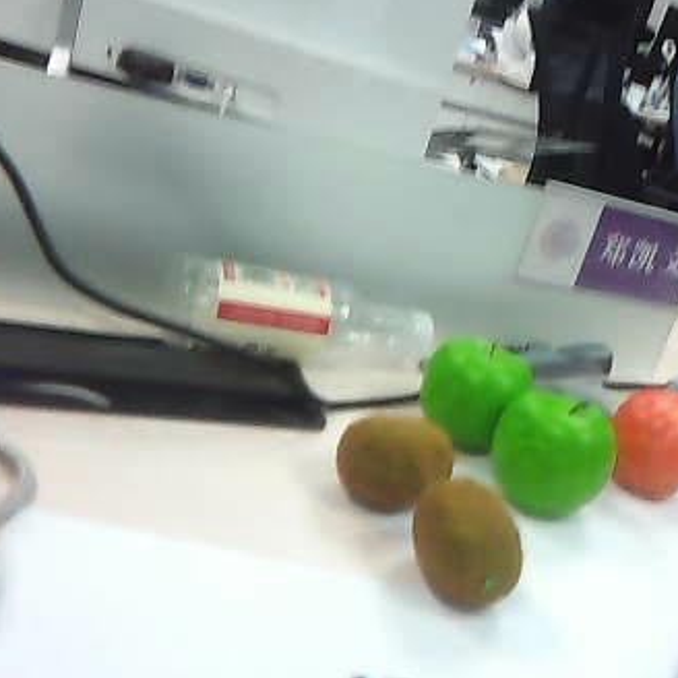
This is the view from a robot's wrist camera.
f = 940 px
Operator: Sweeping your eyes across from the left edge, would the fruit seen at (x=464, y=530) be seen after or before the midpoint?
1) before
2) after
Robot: 2
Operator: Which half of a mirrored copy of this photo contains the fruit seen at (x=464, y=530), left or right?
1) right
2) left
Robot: 2
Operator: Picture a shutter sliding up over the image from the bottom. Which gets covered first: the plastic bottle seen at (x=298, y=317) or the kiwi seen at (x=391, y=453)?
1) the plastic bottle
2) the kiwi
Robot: 2
